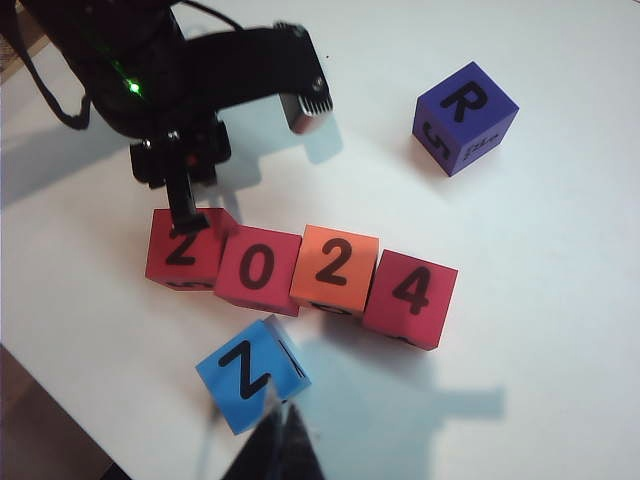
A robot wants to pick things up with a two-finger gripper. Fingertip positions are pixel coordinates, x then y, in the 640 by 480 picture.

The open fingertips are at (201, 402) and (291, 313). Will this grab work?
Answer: Yes

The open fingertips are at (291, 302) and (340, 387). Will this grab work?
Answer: No

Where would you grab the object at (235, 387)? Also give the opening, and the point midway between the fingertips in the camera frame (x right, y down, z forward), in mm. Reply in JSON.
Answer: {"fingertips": [[214, 408], [302, 342]], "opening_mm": 73, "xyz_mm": [-46, 94, 313]}

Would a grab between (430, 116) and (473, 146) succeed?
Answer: No

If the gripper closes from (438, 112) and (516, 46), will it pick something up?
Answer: No

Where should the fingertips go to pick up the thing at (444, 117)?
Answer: [[403, 121], [517, 130]]

